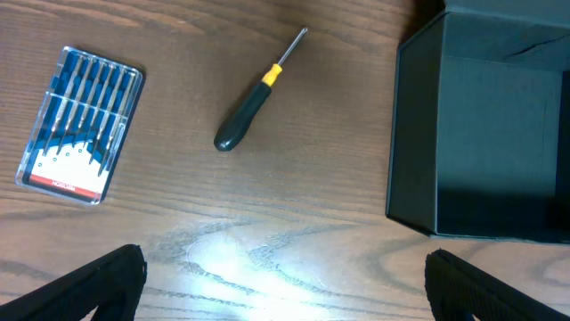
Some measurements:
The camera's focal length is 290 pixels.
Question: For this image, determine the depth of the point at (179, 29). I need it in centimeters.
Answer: ~28.2 centimeters

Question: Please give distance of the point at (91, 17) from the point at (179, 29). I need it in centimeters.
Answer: ~8.2 centimeters

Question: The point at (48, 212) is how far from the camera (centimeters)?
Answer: ~26.6 centimeters

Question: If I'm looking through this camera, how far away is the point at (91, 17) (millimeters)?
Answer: ~273 millimeters

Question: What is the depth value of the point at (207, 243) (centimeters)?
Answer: ~28.2 centimeters

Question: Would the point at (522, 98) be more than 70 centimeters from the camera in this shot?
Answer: no

